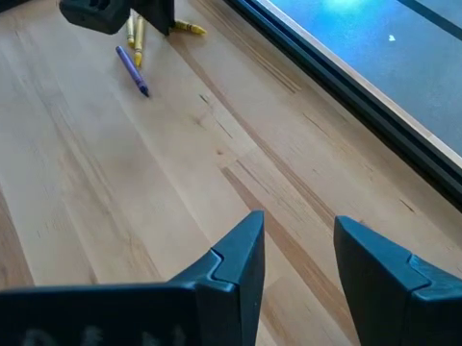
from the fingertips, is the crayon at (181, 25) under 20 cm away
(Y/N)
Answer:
N
